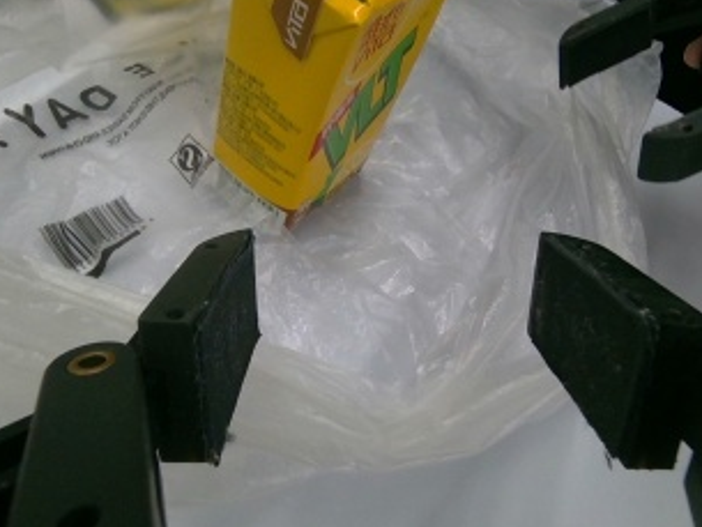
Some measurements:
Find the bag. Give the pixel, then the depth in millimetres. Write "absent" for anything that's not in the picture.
(410, 270), 222 mm

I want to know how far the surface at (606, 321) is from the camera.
79 mm

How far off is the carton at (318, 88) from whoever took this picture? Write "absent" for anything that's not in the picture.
145 mm

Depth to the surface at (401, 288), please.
216 mm

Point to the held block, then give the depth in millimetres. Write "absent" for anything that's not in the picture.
absent

